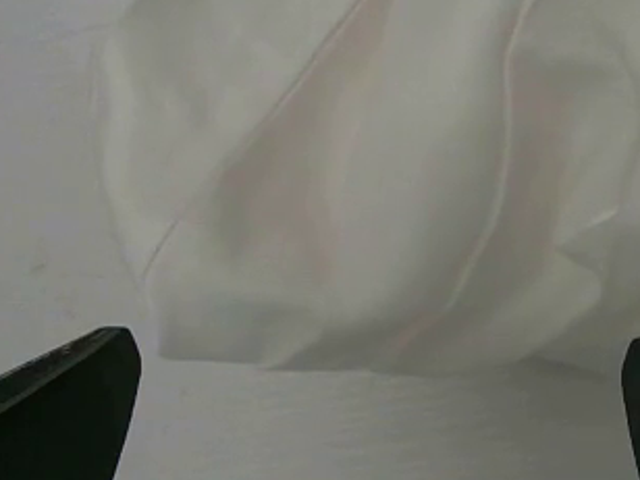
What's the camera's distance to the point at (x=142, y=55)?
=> 31.9 cm
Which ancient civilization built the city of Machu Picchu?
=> Machu Picchu was built by the Inca civilization.
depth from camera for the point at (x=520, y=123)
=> 28.6 cm
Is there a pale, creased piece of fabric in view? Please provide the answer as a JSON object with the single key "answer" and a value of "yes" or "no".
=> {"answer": "yes"}
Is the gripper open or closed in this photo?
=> It is open.
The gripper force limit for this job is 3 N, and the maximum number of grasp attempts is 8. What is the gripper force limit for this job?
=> 3 N
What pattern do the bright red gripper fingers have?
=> The gripper fingers are black, not red.
